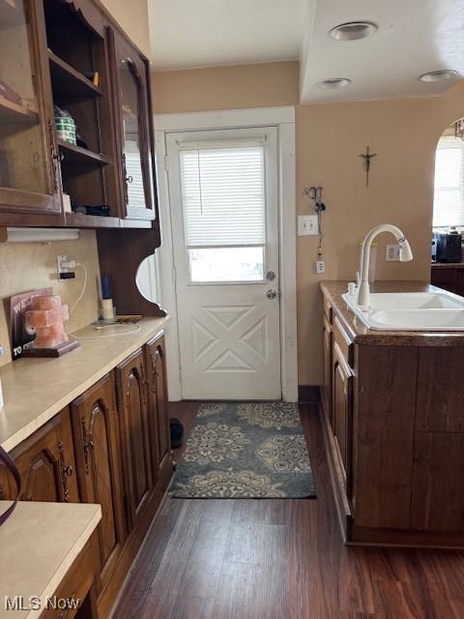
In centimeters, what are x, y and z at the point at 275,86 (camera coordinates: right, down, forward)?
(30, -157, 305)

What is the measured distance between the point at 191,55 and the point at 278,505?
2.79 meters

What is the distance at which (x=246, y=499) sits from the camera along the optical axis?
222 centimetres

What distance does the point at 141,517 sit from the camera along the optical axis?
1.88m

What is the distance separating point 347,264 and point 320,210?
1.46ft

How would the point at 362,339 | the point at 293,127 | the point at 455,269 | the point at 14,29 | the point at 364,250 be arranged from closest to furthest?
the point at 14,29, the point at 362,339, the point at 364,250, the point at 293,127, the point at 455,269

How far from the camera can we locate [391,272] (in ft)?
10.4

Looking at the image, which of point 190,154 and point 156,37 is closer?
point 156,37

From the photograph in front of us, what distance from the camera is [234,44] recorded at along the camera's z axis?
2.72 m

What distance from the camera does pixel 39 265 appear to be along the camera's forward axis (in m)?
1.77

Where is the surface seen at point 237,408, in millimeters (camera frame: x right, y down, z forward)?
(41, 766, 3355)

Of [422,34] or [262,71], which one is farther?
[262,71]

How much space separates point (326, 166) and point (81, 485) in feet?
8.65

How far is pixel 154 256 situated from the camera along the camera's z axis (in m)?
3.31

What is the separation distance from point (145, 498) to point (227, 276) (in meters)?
1.81

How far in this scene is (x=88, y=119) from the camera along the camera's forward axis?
5.77 ft

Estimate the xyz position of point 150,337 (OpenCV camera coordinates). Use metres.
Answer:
(-0.36, 0.12, 1.94)

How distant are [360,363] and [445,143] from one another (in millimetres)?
4073

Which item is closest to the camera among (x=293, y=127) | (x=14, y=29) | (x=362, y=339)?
(x=14, y=29)

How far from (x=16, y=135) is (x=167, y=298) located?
220 cm

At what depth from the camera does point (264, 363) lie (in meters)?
3.43

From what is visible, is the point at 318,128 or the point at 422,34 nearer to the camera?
the point at 422,34

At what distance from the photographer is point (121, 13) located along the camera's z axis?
1.94 meters
